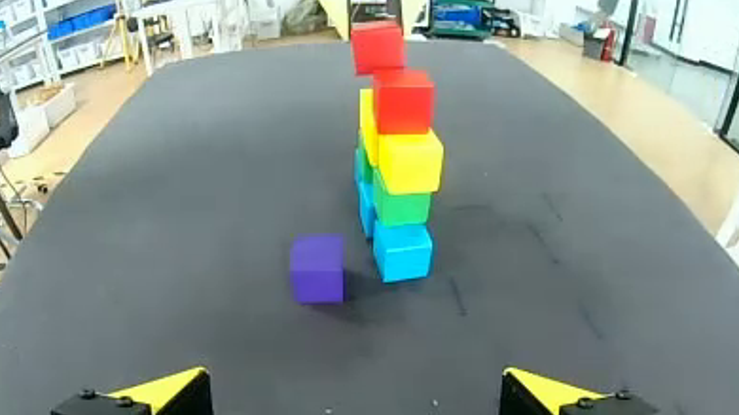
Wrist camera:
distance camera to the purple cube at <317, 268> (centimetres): 22.5
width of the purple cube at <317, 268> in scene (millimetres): 30
